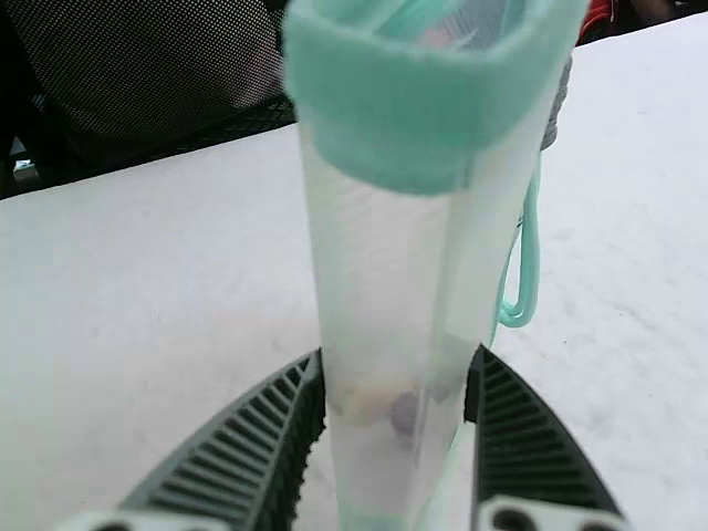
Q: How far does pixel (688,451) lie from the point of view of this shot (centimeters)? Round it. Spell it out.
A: Twenty-two centimetres.
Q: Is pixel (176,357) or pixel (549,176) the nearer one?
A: Pixel (176,357).
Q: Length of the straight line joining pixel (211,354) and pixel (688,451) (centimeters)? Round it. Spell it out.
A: Twenty-four centimetres.
